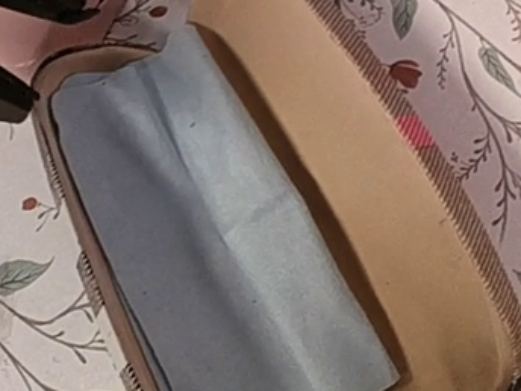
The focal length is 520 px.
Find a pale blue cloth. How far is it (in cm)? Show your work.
Location: (247, 312)
Opposite edges: (123, 293), (300, 196)
Apparent size = √((300 - 123)² + (293 - 196)²) = 202 px
True size ≈ 5.9 cm
Depth = focal length × true size / apparent size = 520 × 5.9 / 202 = 15.2 cm
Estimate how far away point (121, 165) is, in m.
0.162
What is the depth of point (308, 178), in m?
0.152
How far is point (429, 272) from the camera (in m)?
0.119
